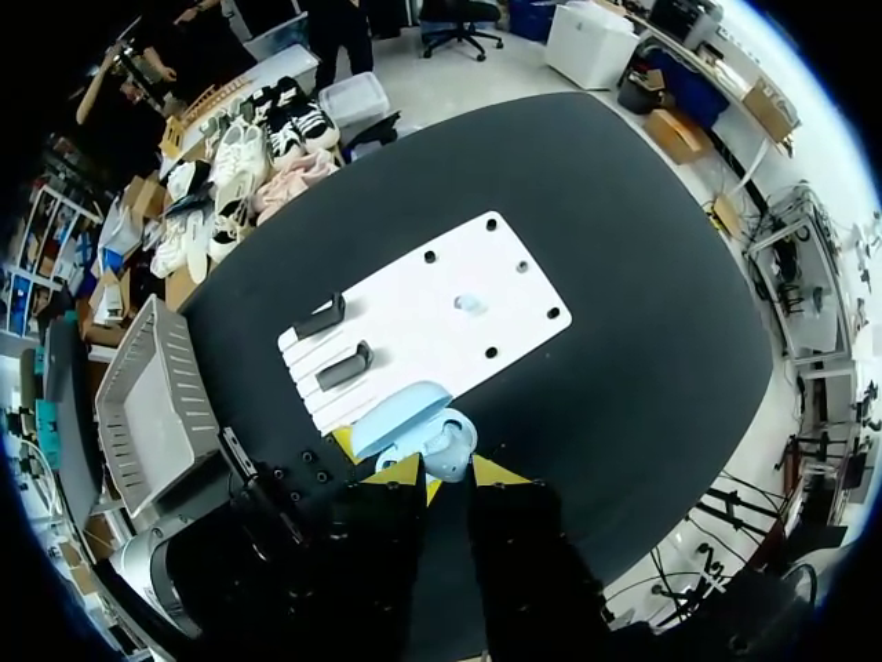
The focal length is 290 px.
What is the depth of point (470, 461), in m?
0.103
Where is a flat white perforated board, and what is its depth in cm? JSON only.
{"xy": [415, 324], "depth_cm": 29.8}
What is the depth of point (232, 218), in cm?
51.4
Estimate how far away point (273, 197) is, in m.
0.520
